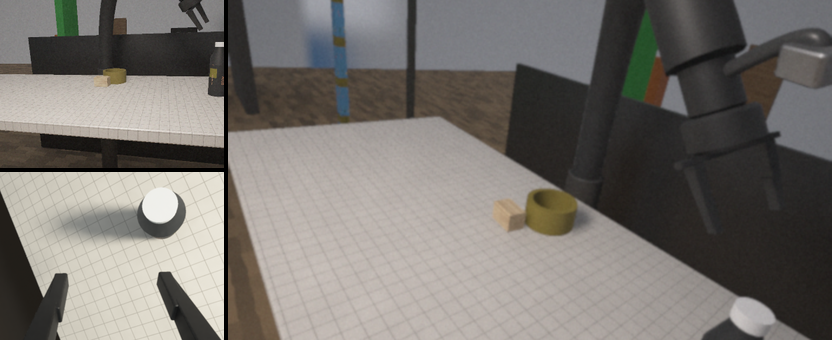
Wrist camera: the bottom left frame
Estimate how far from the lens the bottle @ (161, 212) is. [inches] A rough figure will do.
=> 7 inches
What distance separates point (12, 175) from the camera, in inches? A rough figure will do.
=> 16 inches
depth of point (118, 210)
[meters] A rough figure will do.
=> 0.35 meters
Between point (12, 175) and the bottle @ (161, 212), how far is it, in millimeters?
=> 364 millimeters
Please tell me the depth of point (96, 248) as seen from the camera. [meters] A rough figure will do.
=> 0.37 meters
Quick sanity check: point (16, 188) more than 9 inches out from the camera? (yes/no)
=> yes
